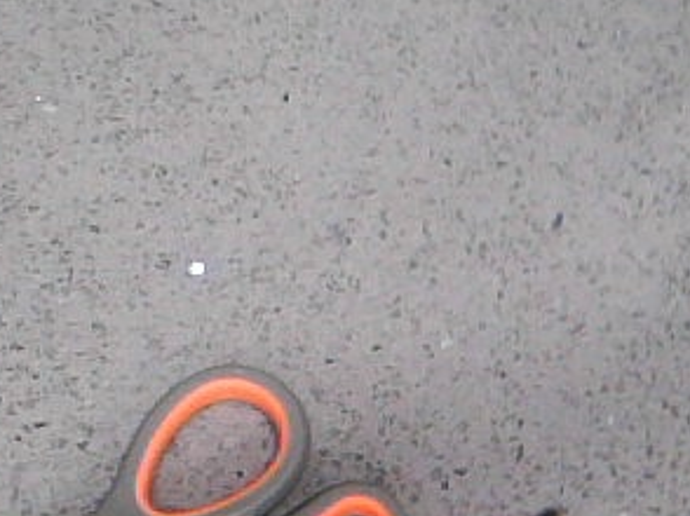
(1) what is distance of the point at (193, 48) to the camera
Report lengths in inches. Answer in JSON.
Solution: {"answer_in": 14.1}
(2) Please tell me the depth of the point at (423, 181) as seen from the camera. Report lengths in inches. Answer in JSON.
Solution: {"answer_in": 13.5}
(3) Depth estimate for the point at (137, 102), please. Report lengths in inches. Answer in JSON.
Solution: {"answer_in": 13.6}
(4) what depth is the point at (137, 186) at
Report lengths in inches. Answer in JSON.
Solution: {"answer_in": 13.1}
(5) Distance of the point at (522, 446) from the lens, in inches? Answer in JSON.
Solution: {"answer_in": 12.1}
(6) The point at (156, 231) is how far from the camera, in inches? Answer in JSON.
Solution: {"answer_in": 12.8}
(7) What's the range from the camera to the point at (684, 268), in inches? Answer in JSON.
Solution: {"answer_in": 13.4}
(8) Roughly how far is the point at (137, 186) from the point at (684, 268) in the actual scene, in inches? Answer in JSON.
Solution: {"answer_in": 6.3}
